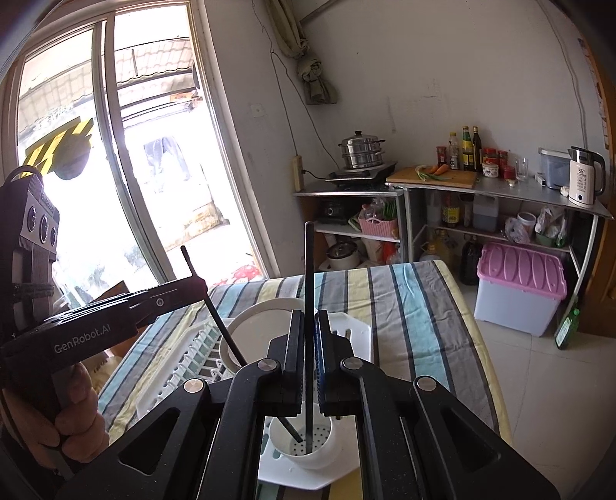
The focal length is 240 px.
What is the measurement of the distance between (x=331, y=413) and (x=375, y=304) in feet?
1.28

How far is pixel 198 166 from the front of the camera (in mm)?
2732

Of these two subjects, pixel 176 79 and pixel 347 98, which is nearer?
pixel 347 98

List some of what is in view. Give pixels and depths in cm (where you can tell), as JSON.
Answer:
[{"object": "bowls", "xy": [254, 323], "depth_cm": 36.4}, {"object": "striped cloth", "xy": [416, 300], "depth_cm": 41.1}, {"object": "rack", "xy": [185, 369], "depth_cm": 35.8}, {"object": "white kettle", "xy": [585, 177]}, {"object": "white cup", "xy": [299, 448], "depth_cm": 18.6}, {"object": "silver pot", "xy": [361, 150], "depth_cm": 124.4}]

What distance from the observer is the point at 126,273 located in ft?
3.40

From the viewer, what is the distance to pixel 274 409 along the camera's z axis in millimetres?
66

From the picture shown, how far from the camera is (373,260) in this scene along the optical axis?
1.65m

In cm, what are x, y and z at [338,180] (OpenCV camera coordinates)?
(19.2, -45.1, 131.7)

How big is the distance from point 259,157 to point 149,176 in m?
1.90

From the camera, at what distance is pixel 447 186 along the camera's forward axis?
877 mm

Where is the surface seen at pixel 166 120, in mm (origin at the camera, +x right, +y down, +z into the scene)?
(-1836, -1810, 2324)

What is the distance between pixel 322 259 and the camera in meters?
1.82

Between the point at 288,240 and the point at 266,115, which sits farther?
the point at 288,240

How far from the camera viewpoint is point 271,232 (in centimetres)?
150.3

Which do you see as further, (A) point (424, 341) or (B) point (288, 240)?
(B) point (288, 240)

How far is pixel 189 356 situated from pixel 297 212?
52.23 inches

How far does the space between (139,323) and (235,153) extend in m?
1.39

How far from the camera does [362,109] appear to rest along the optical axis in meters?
1.38
